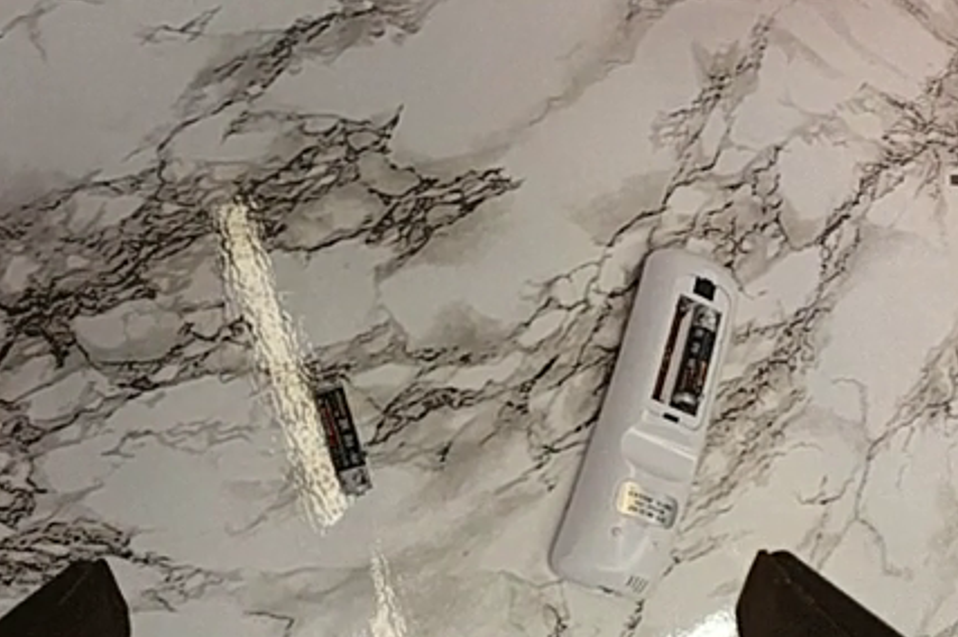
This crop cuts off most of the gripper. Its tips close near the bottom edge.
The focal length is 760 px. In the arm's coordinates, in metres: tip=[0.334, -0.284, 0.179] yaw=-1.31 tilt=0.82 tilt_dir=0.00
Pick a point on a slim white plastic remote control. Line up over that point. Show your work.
Slim white plastic remote control: pixel (638, 472)
Going straight down, the gripper lands at: (309, 542)
Offset right in the picture: about 0.117 m
Offset up in the picture: about 0.022 m
Picture right, in the arm's axes = (cos(yaw), sin(yaw)) = (cos(-1.31), sin(-1.31)) = (0.258, -0.966)
Picture up, in the arm's axes = (-sin(yaw), cos(yaw)) = (0.966, 0.258)
Move = offset right * picture right + offset up * picture up = 0.117 * (0.258, -0.966) + 0.022 * (0.966, 0.258) = (0.051, -0.107) m
Target = tip + move = (0.334, -0.284) + (0.051, -0.107) = (0.385, -0.391) m
Distance to move = sqrt(0.051^2 + (-0.107)^2) = 0.119 m
Already lined up (within 0.02 m)? 0.119 >= 0.02, so no
